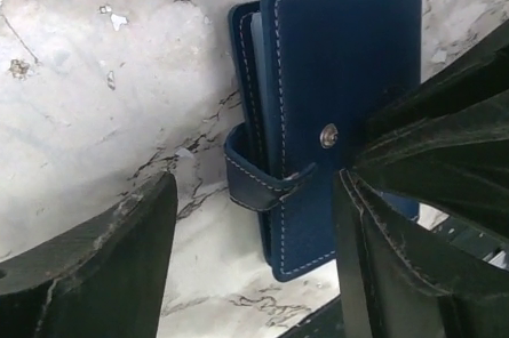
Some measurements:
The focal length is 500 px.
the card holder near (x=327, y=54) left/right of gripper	right
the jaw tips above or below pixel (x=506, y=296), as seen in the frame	above
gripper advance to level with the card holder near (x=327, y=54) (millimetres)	38
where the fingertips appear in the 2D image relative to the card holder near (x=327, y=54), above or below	below
